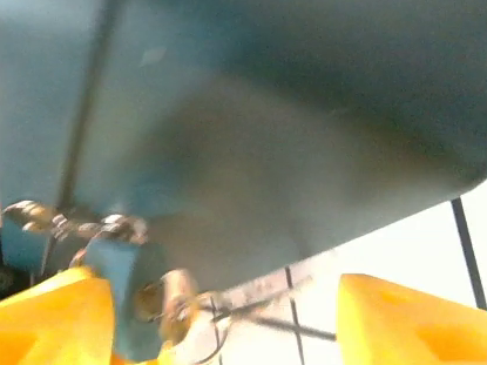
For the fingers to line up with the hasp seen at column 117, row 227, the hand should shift 24 millimeters left.
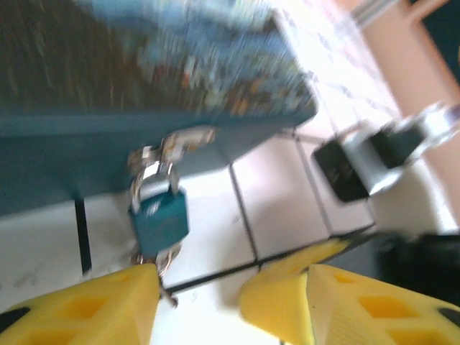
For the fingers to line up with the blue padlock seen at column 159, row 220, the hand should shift 30 millimeters left.
